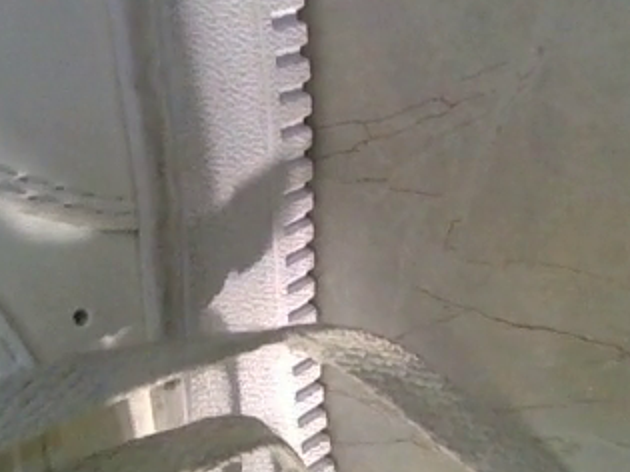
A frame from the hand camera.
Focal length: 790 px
Question: Could you tell me how far apart the spot at (267, 335) and the sole at (217, 59) really are?
Answer: It's about 3.6 centimeters.

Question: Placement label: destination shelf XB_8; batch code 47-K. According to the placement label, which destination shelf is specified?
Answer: Shelf XB_8

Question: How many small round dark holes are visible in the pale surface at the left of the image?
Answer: One

Question: Need depth of the sole at (217, 59) from the camera.
Answer: About 9.7 centimeters from the camera.

Question: Would the spot at (231, 57) be more than 20 centimeters from the camera in this shot?
Answer: Nope

Question: Distance of the spot at (361, 249) from the lens?
Answer: The camera is 11.4 centimeters from the spot at (361, 249).

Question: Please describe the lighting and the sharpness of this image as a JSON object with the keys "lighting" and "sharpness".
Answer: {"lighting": "bright light with distinct shadows", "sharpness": "somewhat soft"}

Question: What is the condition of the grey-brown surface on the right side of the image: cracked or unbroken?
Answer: The surface is cracked, with several thin lines running across it.

